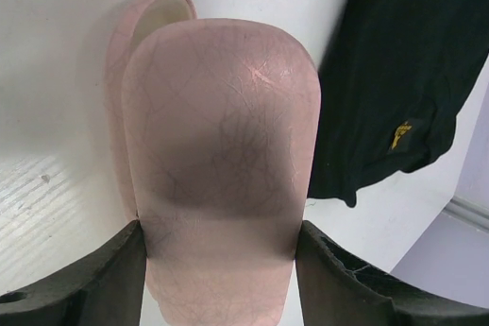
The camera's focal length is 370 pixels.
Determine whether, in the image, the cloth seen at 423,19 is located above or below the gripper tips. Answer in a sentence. The cloth seen at 423,19 appears above the gripper tips in the image.
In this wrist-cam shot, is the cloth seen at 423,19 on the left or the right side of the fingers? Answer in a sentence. Compared with the jaws, the cloth seen at 423,19 is off to the right.
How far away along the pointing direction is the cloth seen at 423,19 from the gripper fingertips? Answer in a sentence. Counting only the direction the gripper points, the cloth seen at 423,19 is ahead of the jaw tips by 18.1 centimeters.
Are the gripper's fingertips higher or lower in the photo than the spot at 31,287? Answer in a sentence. In the photo, the gripper's fingertips appear higher than the spot at 31,287.
